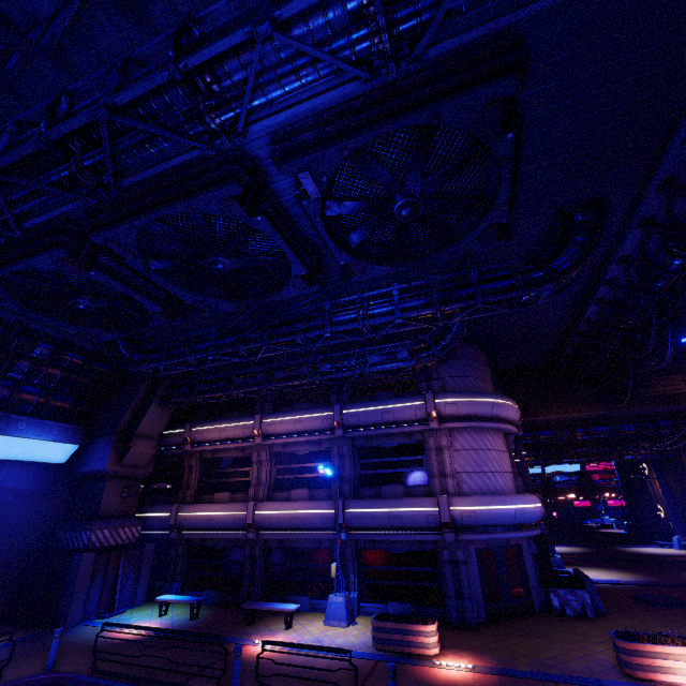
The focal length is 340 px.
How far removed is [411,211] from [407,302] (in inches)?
130

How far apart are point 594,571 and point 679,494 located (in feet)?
53.2

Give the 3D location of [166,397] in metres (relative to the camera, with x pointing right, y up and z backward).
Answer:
(-10.28, -3.16, -20.00)

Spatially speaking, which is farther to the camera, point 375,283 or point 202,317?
point 202,317

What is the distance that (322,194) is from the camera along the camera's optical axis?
841cm

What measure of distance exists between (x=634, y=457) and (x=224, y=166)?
39.5m

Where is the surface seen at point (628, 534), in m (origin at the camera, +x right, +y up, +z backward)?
(34.93, -23.39, -41.94)

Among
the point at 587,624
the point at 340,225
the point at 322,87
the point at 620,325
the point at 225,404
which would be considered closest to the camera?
the point at 322,87

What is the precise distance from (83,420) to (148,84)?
21.2 m

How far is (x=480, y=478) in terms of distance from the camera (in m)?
15.9

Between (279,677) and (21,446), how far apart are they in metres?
16.2

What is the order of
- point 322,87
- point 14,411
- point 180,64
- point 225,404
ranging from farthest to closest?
1. point 225,404
2. point 14,411
3. point 322,87
4. point 180,64

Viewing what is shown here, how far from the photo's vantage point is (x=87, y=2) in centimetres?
601

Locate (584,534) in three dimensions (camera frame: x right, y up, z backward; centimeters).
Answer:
(3050, -2414, -4328)

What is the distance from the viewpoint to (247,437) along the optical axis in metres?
20.1

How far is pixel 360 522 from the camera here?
15.8 meters

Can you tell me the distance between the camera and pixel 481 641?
477 inches

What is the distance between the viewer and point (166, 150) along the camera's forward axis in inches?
336

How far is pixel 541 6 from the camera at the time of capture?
377cm

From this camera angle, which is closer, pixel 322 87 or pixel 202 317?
pixel 322 87

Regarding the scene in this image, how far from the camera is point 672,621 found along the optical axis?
13492 mm

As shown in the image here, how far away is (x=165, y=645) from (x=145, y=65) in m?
17.4

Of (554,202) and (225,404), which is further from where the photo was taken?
(225,404)
